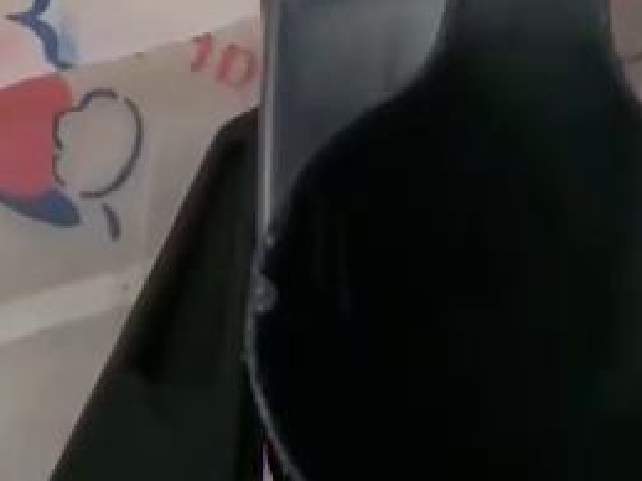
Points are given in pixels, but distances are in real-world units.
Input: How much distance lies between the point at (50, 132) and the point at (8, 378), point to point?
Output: 5.6 cm
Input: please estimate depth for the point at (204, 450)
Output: 7.7 cm
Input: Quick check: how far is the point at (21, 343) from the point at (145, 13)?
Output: 8.2 cm
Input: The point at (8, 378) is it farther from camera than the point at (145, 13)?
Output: yes
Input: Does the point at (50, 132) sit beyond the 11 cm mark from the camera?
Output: yes
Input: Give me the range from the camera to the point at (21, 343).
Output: 18.5 cm
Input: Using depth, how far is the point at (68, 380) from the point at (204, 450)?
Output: 11.6 cm
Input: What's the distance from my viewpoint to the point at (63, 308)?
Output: 18.6 cm
